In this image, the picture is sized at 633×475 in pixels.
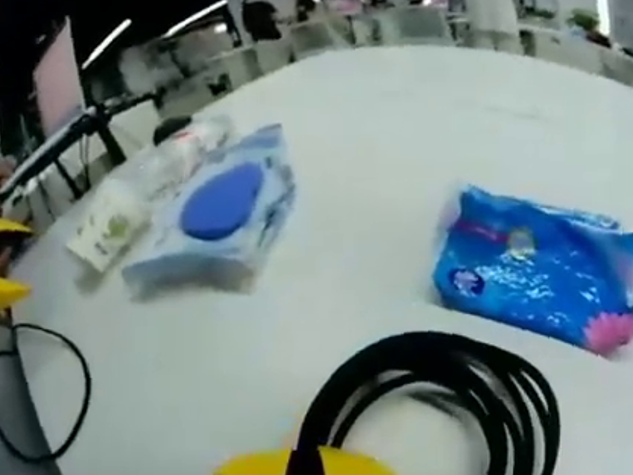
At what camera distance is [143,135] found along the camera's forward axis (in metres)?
1.788

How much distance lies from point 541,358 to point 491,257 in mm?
64

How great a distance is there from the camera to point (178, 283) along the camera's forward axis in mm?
226

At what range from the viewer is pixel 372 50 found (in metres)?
0.914

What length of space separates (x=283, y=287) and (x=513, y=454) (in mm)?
157

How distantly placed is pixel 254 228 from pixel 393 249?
101 millimetres

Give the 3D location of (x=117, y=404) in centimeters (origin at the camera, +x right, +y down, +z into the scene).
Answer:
(-12.4, 9.9, 15.1)

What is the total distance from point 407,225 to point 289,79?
667 millimetres

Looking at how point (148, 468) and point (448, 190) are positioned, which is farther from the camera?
point (448, 190)

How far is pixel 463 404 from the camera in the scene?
0.375ft

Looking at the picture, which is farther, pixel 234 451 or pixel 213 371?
pixel 213 371

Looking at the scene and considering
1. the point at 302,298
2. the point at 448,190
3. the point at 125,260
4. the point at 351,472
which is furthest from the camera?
the point at 125,260

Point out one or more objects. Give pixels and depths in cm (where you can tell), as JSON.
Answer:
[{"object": "small blue plastic packet", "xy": [544, 281], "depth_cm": 14.4}, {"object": "coiled black cable", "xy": [453, 425]}]

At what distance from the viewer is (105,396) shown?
158 millimetres

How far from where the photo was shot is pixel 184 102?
14.303ft

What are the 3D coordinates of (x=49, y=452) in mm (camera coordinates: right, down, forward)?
(-187, 138, 125)

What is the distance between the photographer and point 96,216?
0.250 metres

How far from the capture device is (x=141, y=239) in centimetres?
29.7
